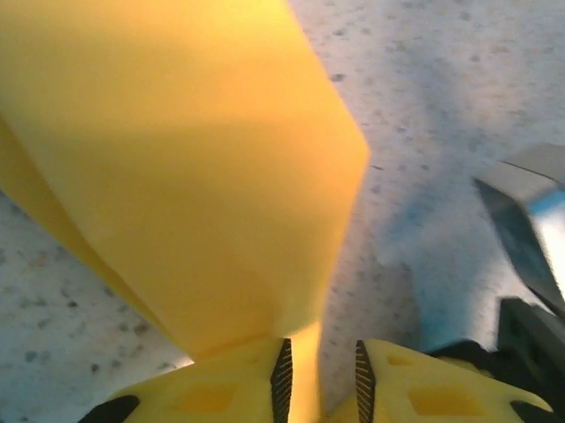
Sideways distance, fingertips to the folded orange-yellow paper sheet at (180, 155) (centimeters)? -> left: 2.8 centimeters
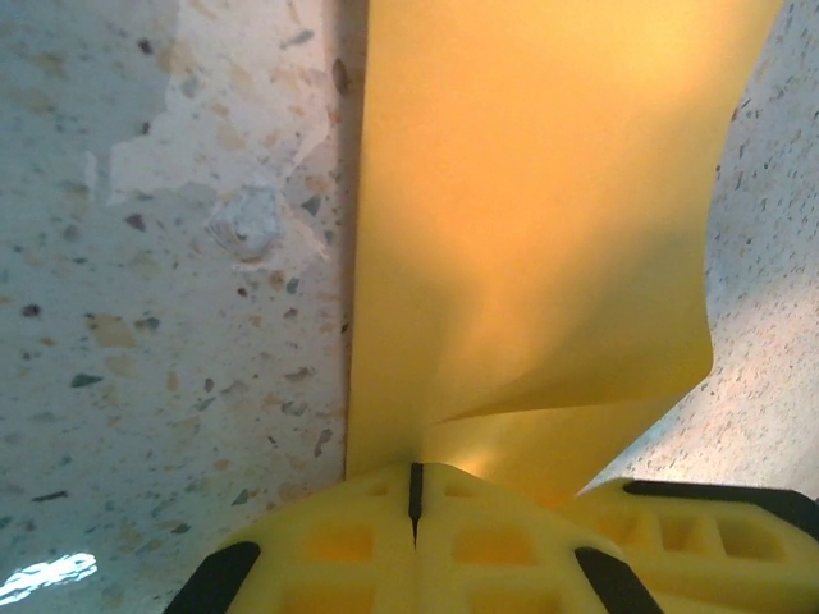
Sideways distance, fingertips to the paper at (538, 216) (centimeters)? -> right: 2.1 centimeters
